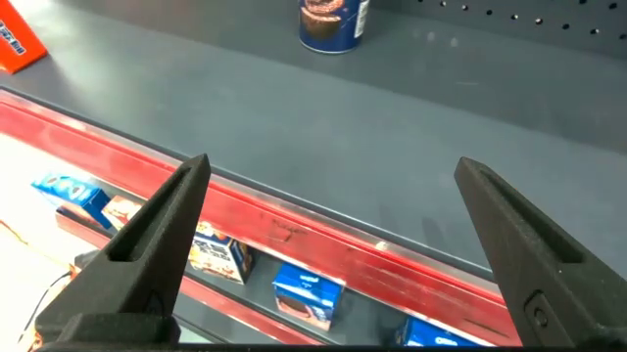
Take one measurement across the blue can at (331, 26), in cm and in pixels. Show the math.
True size ≈ 6.6 cm
Edges: (300, 26), (363, 26)
Size in pixels = 363 - 300 = 63 px
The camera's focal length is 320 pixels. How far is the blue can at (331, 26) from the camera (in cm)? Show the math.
Depth = focal length × true size / size in pixels = 320 × 6.6 / 63 = 33.5 cm
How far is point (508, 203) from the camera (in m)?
0.096
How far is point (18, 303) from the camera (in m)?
1.049
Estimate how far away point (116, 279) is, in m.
0.069
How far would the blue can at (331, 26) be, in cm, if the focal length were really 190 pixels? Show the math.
Depth = focal length × true size / size in pixels = 190 × 6.6 / 63 = 19.9 cm
